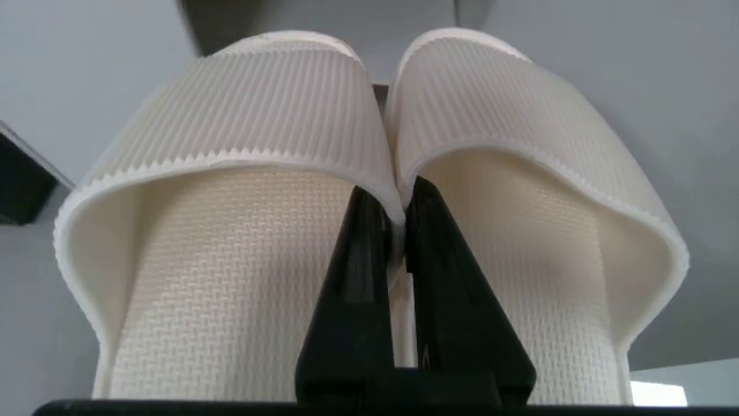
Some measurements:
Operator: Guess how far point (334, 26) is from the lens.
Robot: 453 mm
